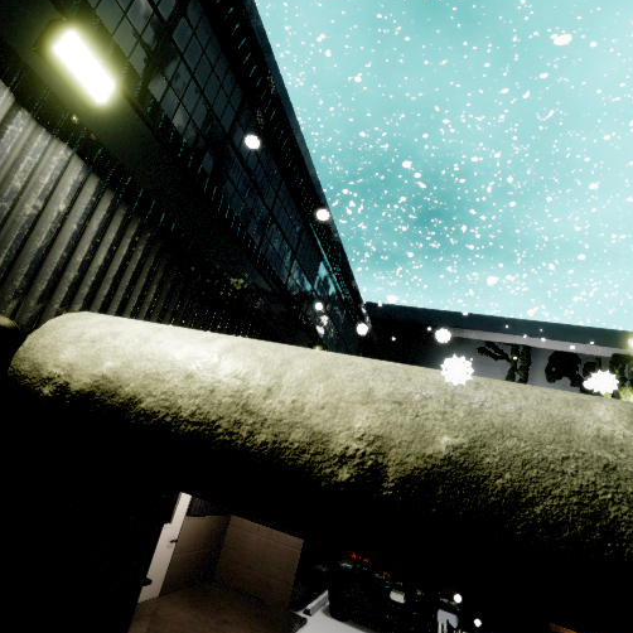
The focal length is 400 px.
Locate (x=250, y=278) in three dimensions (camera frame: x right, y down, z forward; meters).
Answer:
(-0.92, -0.52, 5.57)

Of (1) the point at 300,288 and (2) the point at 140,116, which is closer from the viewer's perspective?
(2) the point at 140,116

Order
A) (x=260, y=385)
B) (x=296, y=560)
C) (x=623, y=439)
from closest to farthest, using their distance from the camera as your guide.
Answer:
(x=623, y=439), (x=260, y=385), (x=296, y=560)

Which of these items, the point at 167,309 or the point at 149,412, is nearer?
the point at 149,412

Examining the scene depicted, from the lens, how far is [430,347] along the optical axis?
1794 centimetres

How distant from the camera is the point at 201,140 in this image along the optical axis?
4.47 metres

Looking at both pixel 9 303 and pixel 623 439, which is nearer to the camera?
pixel 623 439

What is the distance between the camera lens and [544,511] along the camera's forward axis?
1594 mm

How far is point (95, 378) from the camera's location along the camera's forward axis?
2419 mm

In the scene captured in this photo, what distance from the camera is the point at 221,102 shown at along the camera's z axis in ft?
15.5

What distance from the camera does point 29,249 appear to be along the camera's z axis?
2.69m

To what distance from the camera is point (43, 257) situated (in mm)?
2791

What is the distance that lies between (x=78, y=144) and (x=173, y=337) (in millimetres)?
1671

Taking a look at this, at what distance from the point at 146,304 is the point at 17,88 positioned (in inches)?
72.8

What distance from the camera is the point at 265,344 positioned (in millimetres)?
2502

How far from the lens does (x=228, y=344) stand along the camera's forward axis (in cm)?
247

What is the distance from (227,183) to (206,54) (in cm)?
133

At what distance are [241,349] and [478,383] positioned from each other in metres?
1.32

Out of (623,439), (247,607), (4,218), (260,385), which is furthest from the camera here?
(247,607)

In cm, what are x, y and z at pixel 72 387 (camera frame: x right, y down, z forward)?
(-153, 45, 245)

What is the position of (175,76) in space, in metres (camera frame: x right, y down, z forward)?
(-1.39, -2.36, 4.00)

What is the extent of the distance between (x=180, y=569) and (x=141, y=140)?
8.49 metres

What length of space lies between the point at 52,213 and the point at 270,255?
3734 mm
